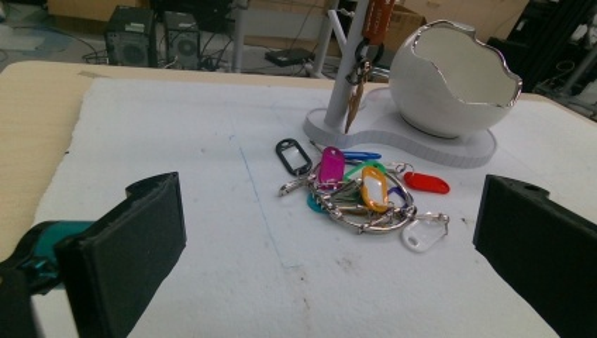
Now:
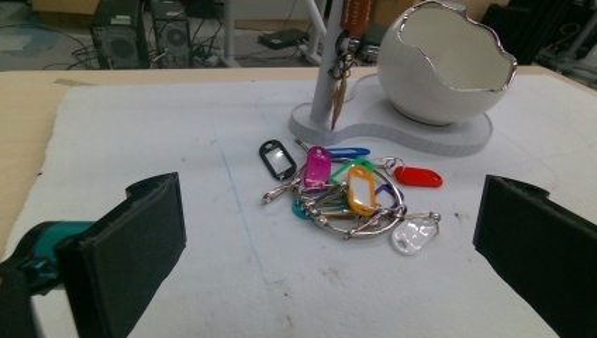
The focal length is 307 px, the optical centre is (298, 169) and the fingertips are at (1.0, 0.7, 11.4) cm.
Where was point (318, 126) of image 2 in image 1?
[333, 129]
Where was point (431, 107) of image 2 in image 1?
[440, 119]
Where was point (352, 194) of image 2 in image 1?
[366, 191]
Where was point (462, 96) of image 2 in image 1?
[470, 109]
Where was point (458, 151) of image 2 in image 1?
[464, 162]
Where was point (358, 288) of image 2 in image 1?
[371, 278]
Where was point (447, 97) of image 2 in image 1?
[456, 109]
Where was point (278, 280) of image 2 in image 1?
[294, 266]
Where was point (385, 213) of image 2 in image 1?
[397, 211]
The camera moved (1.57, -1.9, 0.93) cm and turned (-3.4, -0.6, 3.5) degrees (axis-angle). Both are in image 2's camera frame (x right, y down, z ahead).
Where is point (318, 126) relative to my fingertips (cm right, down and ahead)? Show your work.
Same point in image 1: (333, 129)
Lens distortion: small
Without the rotation = (333, 129) rotated by (3.4, 0.6, -3.5) degrees = (334, 108)
Parallax in y = 108 − 126 = -18 px
Pixels from centre = 108 − 169 = -61 px
Depth = (focal length × move down − pixels from centre × move ahead) ÷ parallax = (307 × (-1.9) − (-61) × 0.93) ÷ (-18) = (-583.3 − (-56.73)) ÷ (-18) = -526.57 ÷ (-18) = 29.3 cm
Right of the camera = (x − centre x) × depth ÷ focal length = (318 − 298) × 29.3 ÷ 307 = 1.9 cm
Down from the camera = (y − centre y) × depth ÷ focal length = (126 − 169) × 29.3 ÷ 307 = -4.1 cm
Offset = (right, down, depth) − fingertips = (1.9, -4.1, 29.3) − (1.0, 0.7, 11.4) = (0.9, -4.8, 17.9) cm
If I closed now, would that point be between the fingertips? no
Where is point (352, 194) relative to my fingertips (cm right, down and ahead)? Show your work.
Same point in image 1: (366, 191)
Lens distortion: small
Without the rotation = (366, 191) rotated by (3.4, 0.6, -3.5) degrees = (370, 168)
Parallax in y = 168 − 194 = -26 px
Pixels from centre = 168 − 169 = -1 px
Depth = (focal length × move down − pixels from centre × move ahead) ÷ parallax = (307 × (-1.9) − (-1) × 0.93) ÷ (-26) = (-583.3 − (-0.93)) ÷ (-26) = -582.37 ÷ (-26) = 22.4 cm
Right of the camera = (x − centre x) × depth ÷ focal length = (352 − 298) × 22.4 ÷ 307 = 3.9 cm
Down from the camera = (y − centre y) × depth ÷ focal length = (194 − 169) × 22.4 ÷ 307 = 1.8 cm
Offset = (right, down, depth) − fingertips = (3.9, 1.8, 22.4) − (1.0, 0.7, 11.4) = (2.9, 1.1, 11.0) cm
If I closed now, would that point be between the fingertips? no
